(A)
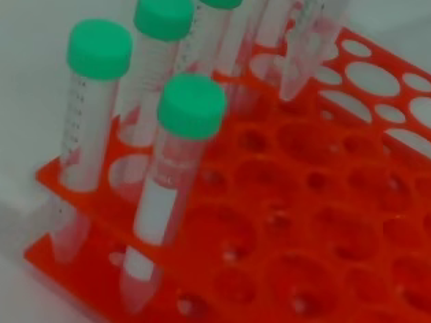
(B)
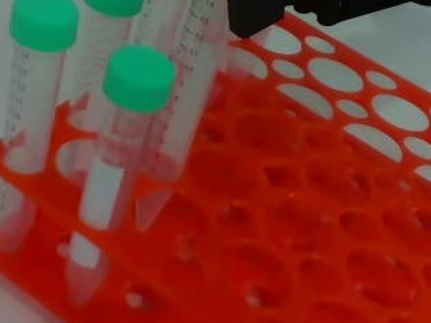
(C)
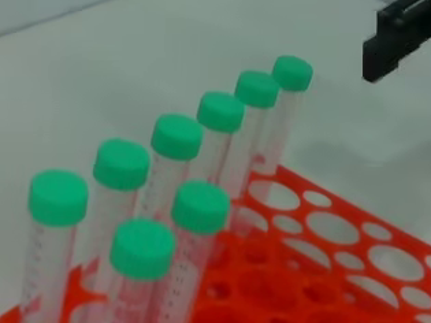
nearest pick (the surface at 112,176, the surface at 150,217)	the surface at 112,176
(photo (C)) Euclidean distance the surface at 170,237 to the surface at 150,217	8 cm
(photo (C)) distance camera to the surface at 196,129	34 cm
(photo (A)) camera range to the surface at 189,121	25 cm
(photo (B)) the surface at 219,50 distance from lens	28 cm
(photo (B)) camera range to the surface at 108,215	27 cm
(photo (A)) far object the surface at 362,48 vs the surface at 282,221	the surface at 362,48
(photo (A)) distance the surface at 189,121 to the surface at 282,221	9 cm
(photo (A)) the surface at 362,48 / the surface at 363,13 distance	13 cm
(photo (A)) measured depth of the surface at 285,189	34 cm
